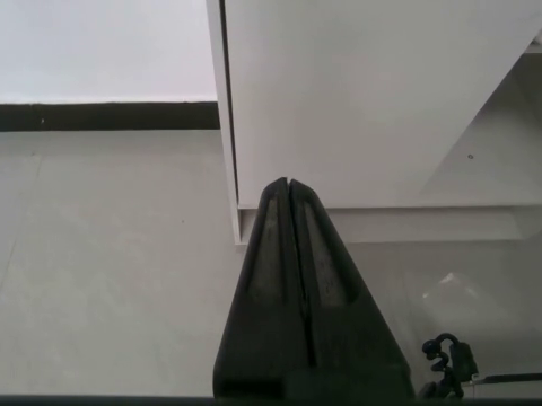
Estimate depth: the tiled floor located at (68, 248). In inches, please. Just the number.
24.8
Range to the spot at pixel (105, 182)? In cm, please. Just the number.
69.8
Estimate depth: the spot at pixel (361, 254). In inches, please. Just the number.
25.9
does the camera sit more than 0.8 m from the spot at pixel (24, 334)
no
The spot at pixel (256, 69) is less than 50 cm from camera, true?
yes
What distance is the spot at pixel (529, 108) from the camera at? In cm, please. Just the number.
63.2
